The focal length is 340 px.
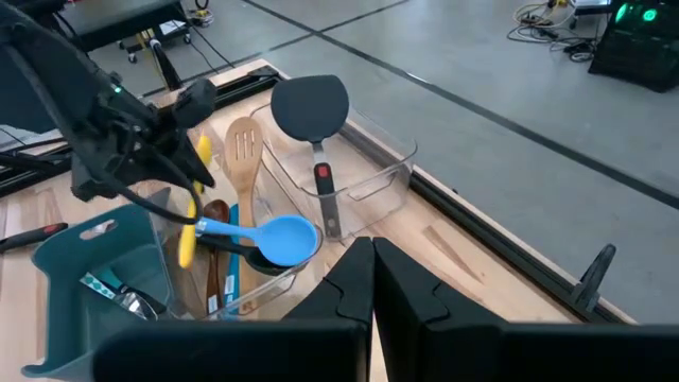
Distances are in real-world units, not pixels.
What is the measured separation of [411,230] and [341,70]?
8.190ft

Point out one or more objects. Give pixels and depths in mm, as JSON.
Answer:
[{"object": "black spatula", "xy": [313, 111], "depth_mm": 575}]

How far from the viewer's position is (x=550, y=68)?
8.063 ft

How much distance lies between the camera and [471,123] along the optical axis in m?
2.08

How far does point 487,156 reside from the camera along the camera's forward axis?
1.85 m

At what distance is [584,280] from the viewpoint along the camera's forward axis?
1.266 feet

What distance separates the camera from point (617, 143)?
181.3cm

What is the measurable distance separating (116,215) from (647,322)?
1579 mm

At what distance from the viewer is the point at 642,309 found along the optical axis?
47.02 inches

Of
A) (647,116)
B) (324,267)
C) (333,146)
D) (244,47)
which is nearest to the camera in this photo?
(324,267)

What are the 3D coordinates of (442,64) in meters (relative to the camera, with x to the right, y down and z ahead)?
(0.801, -0.990, 2.651)

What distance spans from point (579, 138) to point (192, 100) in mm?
2151

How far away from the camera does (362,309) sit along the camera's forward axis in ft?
0.20

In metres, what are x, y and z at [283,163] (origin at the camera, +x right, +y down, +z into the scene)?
(-0.101, -0.051, 0.625)

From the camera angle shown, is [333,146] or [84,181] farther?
[333,146]

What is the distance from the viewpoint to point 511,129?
199.5 centimetres

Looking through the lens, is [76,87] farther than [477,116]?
No

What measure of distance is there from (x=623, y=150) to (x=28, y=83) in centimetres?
229.4
